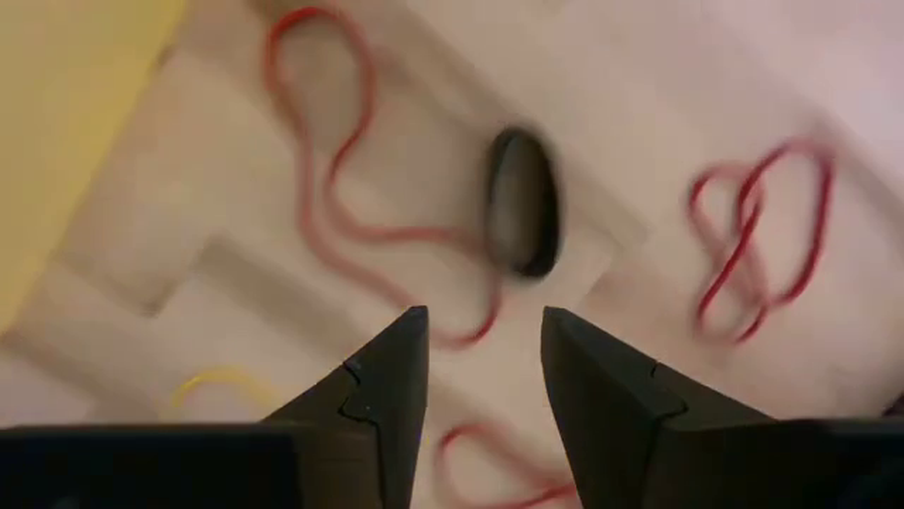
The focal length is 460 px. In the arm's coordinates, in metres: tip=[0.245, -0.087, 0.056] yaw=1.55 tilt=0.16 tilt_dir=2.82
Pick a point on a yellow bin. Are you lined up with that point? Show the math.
Yellow bin: at (82, 47)
Spot straight below the gripper: (468, 264)
Offset right in the image ≈ -0.129 m
Offset up in the image ≈ 0.075 m
Image right, in the arm's axes = (cos(yaw), sin(yaw)) = (cos(1.55), sin(1.55)) = (0.021, 1.000)
Image up, in the arm's axes = (-sin(yaw), cos(yaw)) = (-1.000, 0.021)
Move = offset right × image right + offset up × image up = -0.129 × (0.021, 1.000) + 0.075 × (-1.000, 0.021) = (-0.078, -0.127) m
New position = tip + move = (0.245, -0.087) + (-0.078, -0.127) = (0.167, -0.214) m
Distance to move = √((-0.078)² + (-0.127)²) = 0.149 m
Lined up (within 0.02 m)? 0.149 ≥ 0.02, so no
